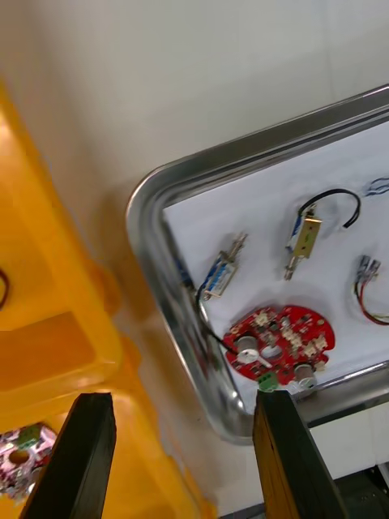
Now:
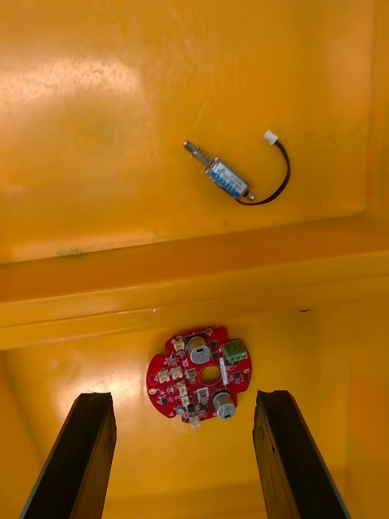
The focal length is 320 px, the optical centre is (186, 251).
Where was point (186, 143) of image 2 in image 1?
out of view
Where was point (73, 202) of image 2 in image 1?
out of view
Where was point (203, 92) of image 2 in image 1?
out of view
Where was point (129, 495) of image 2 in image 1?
out of view
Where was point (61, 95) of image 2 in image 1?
out of view
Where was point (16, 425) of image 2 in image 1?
out of view
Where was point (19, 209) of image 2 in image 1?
out of view
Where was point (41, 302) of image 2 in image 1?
out of view
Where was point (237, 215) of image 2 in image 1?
out of view
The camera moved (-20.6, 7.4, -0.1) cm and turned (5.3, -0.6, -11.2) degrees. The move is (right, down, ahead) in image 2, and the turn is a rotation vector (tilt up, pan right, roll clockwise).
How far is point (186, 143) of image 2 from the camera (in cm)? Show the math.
Match in image 1: out of view, so can't triangulate
Depth: about 21.5 cm
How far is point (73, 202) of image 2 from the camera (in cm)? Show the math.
Match in image 1: out of view, so can't triangulate
Depth: about 23.2 cm
